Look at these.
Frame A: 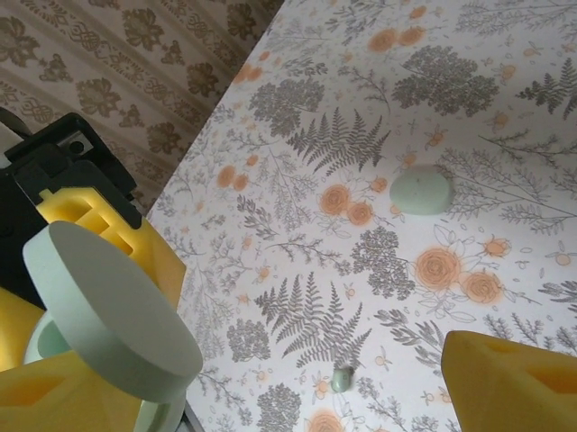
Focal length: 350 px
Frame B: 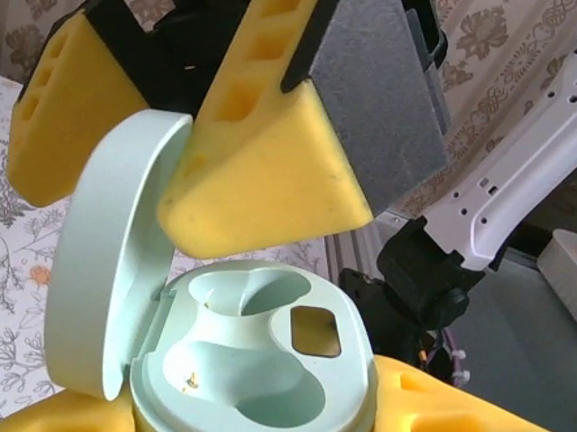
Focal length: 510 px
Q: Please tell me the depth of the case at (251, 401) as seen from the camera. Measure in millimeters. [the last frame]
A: 74 mm.
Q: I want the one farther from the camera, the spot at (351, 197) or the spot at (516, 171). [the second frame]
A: The spot at (516, 171).
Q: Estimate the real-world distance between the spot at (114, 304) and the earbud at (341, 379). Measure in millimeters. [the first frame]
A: 310 mm.
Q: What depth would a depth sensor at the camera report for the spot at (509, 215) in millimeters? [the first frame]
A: 318 mm.
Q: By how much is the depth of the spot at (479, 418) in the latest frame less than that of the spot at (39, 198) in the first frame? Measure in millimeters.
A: 58 mm.
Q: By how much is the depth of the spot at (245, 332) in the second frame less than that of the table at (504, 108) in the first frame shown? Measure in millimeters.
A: 276 mm.
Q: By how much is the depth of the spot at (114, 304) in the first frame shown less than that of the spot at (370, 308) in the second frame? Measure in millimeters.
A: 462 mm.
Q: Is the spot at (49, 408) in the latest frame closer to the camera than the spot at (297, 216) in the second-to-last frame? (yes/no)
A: Yes.
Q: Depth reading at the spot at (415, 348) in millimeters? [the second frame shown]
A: 547 mm.
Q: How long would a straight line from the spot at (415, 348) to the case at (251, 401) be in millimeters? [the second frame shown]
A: 505 mm.
